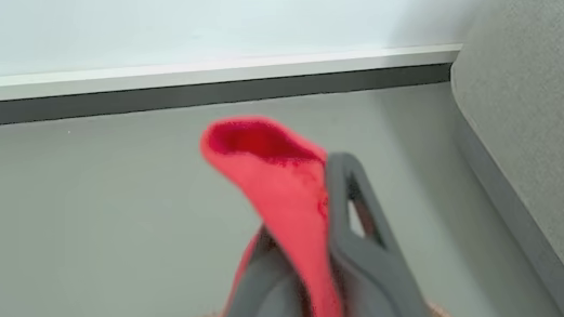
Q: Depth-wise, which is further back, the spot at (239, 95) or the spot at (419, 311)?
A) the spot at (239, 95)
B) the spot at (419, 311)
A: A)
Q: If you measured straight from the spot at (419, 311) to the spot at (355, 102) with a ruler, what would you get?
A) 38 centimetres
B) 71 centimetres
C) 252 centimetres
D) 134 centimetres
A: B)
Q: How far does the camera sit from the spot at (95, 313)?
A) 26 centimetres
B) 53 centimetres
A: B)
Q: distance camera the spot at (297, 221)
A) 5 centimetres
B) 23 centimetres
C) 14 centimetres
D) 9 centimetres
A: D)
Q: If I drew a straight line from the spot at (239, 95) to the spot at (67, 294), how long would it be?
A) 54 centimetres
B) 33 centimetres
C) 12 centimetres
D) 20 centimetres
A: B)
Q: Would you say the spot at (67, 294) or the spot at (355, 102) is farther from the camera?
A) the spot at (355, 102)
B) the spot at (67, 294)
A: A)
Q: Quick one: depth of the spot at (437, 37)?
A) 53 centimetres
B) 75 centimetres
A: B)
